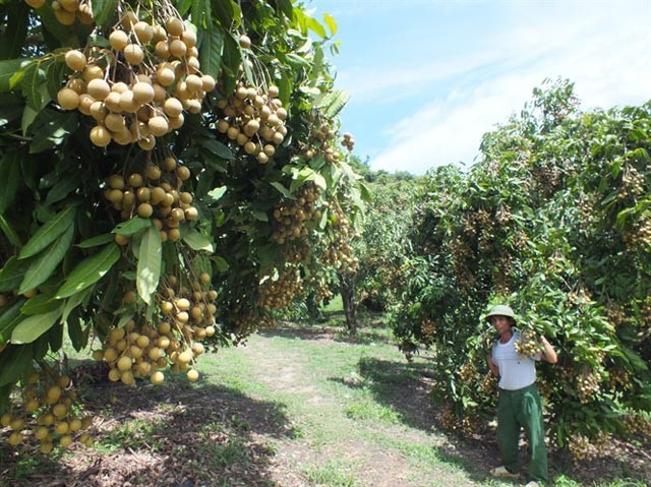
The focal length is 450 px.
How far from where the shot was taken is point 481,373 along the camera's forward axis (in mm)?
5004

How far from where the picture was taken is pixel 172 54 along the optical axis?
1.17 meters

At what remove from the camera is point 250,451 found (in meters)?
3.85

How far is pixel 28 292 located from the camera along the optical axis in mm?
1238

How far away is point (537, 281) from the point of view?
13.4 feet

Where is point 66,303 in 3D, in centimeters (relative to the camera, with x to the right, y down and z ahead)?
(-69, 16, 119)

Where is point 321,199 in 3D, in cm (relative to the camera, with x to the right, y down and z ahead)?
(-2, -22, 227)

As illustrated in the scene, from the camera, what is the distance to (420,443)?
477 centimetres

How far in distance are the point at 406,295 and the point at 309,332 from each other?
8527 mm

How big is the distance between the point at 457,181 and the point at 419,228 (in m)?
1.56

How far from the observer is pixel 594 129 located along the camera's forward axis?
14.5 feet

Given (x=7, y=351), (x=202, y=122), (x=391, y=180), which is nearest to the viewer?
(x=7, y=351)

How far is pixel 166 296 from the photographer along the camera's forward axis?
144 cm

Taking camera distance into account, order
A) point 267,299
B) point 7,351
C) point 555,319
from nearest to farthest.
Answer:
point 7,351
point 267,299
point 555,319

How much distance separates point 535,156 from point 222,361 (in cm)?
637

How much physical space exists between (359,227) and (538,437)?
2668 millimetres

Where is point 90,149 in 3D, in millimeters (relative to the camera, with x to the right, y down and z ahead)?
(-771, -307, 1463)

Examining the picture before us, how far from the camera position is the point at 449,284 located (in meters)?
5.93

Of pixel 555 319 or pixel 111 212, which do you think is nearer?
pixel 111 212

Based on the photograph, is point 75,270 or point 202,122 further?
point 202,122

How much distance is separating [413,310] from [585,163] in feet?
9.02

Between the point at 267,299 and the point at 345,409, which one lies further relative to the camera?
the point at 345,409

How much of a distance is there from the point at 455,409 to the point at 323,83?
4.10 meters
